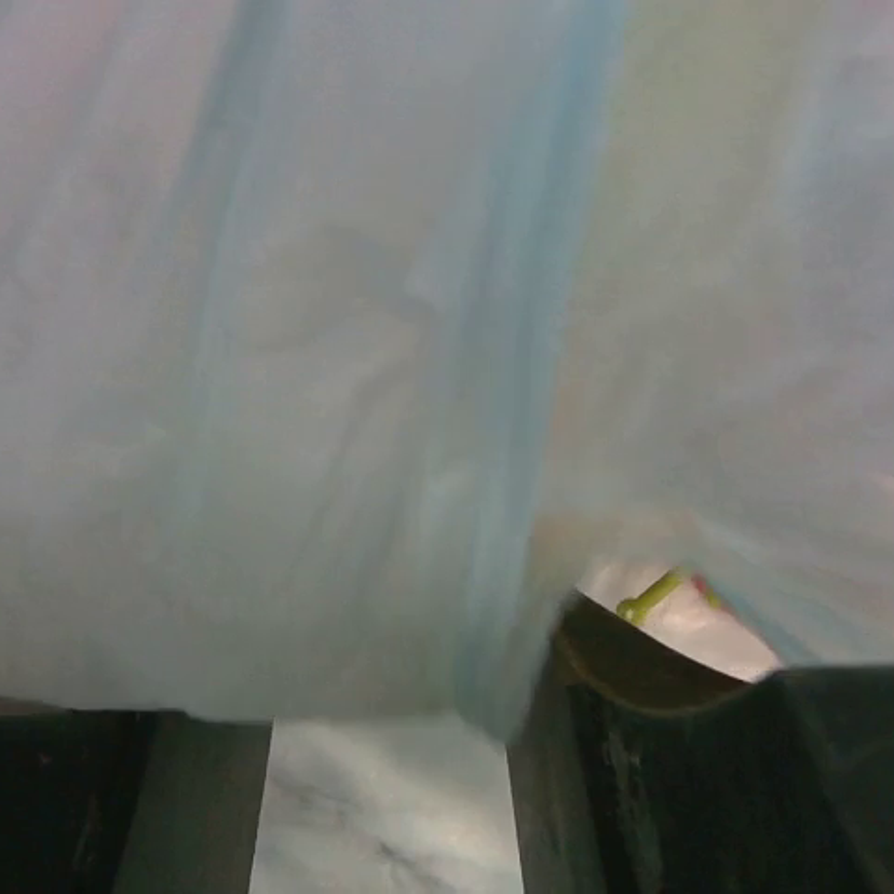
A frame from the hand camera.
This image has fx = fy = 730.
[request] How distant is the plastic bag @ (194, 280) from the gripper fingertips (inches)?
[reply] Approx. 2.7 in.
